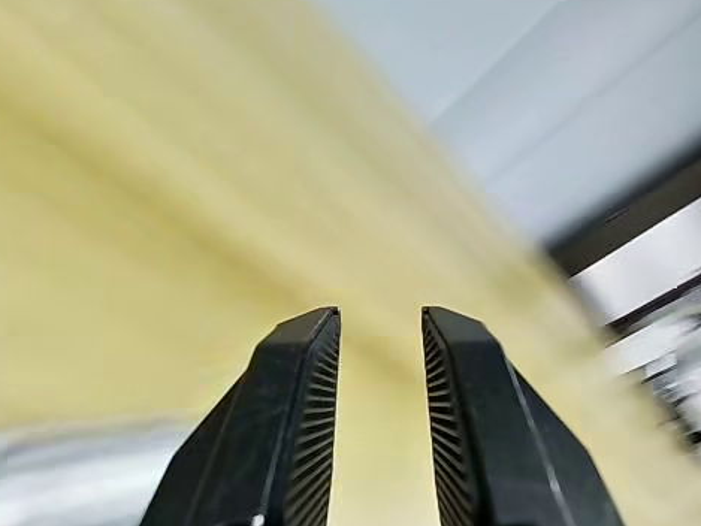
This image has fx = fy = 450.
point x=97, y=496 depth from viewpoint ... 0.126 meters
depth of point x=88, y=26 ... 0.256 meters
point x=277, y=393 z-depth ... 0.067 meters
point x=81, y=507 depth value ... 0.122 meters
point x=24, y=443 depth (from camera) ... 0.124 meters
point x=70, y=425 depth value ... 0.136 meters
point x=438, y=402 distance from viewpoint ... 0.074 meters
